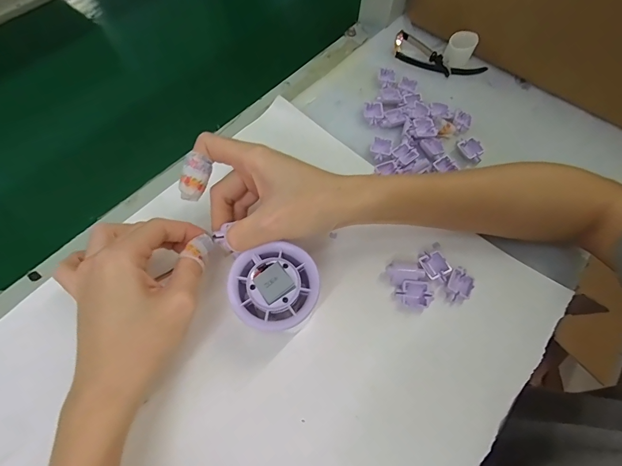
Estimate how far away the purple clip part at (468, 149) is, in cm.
33.1
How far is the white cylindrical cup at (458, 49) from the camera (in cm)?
38.0
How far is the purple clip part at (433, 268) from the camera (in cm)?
27.7
